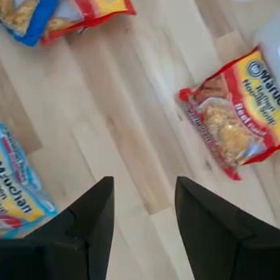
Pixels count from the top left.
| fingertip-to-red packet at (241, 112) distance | 25.3 centimeters |
